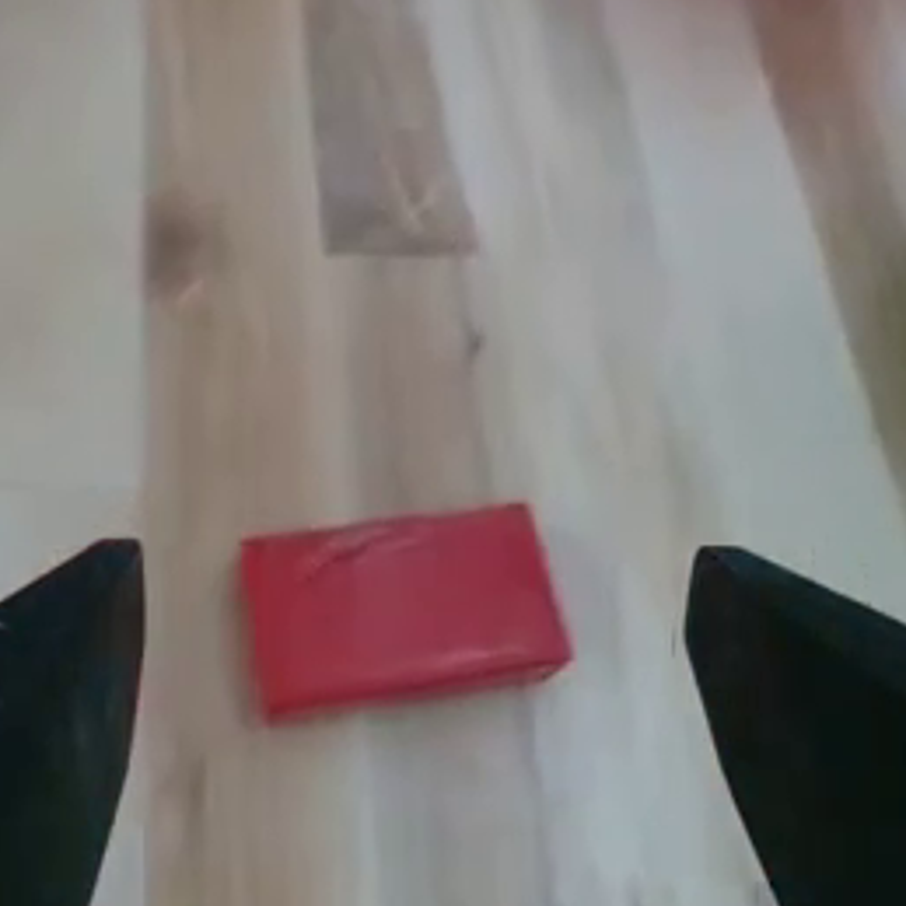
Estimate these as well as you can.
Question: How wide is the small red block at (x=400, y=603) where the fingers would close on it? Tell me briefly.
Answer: Around 1.4 in across.

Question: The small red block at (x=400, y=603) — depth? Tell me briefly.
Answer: Close to 8.9 in.

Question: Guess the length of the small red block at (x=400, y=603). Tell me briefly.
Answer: close to 2.4 in

